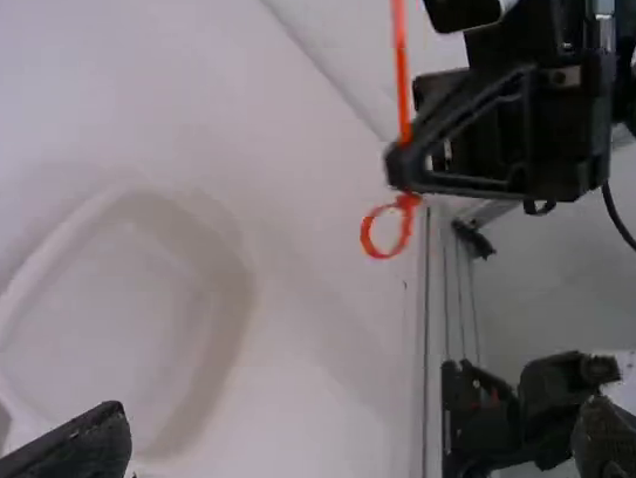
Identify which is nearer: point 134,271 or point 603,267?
point 134,271

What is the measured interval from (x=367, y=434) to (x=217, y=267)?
22.1 cm

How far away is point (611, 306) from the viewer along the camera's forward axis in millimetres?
971

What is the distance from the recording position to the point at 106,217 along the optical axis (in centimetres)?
34.1

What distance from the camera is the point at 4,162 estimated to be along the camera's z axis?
1.062 feet

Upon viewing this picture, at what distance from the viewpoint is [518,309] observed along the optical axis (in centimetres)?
103.3

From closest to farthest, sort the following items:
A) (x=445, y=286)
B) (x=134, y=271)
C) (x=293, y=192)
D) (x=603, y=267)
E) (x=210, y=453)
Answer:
1. (x=210, y=453)
2. (x=134, y=271)
3. (x=293, y=192)
4. (x=445, y=286)
5. (x=603, y=267)

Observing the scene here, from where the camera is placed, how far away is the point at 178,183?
1.416 feet

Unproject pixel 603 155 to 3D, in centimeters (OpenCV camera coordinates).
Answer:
(14.0, -4.1, 21.5)

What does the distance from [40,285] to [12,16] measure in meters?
0.240

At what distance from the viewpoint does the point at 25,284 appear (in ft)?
0.850

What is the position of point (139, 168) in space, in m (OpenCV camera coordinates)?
(-0.152, -0.061, 0.407)

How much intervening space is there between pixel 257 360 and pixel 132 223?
0.491ft

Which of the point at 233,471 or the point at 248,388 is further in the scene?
the point at 248,388

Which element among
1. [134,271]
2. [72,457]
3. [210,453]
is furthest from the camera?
[134,271]

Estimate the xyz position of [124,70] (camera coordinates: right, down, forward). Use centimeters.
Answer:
(-18.4, -16.0, 45.6)

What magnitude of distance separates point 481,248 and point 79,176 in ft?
2.280

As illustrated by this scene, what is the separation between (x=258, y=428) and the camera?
358mm

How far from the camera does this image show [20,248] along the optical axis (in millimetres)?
302

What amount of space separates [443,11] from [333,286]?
1.129ft

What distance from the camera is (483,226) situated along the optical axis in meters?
0.897

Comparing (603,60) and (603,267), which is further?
(603,267)

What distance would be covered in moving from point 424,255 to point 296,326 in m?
0.348
